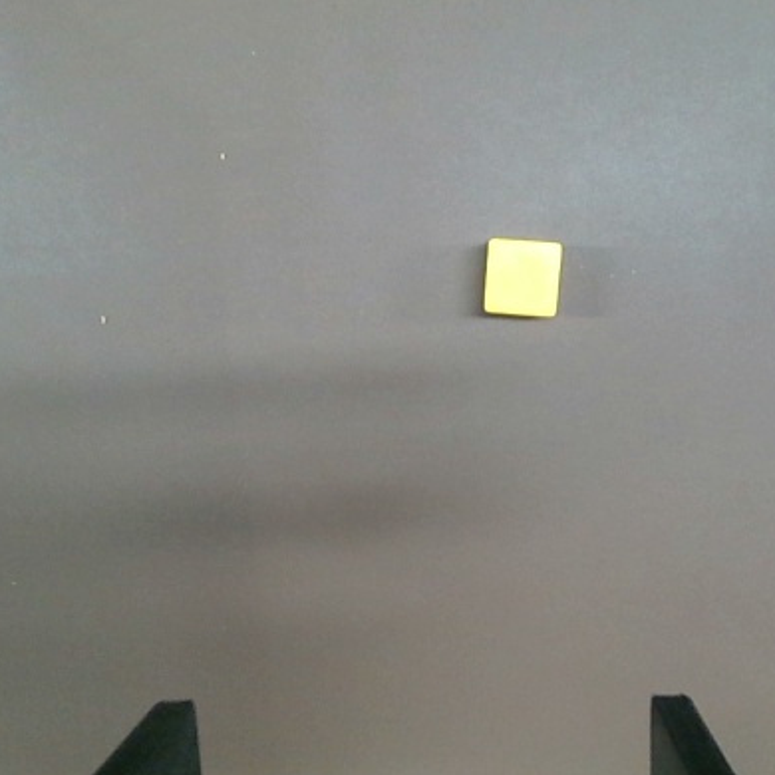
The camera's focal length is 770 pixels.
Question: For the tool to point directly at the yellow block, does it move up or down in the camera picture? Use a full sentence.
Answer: Aiming the end effector at the yellow block requires, in the camera image, a move up.

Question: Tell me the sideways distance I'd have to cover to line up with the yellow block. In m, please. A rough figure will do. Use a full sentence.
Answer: To line the gripper up with the yellow block, it needs to move 0.05 m to the right.

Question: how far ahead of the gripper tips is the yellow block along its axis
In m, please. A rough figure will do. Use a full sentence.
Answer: The yellow block lies ahead of the gripper tips, along the gripper axis, by 0.39 m.

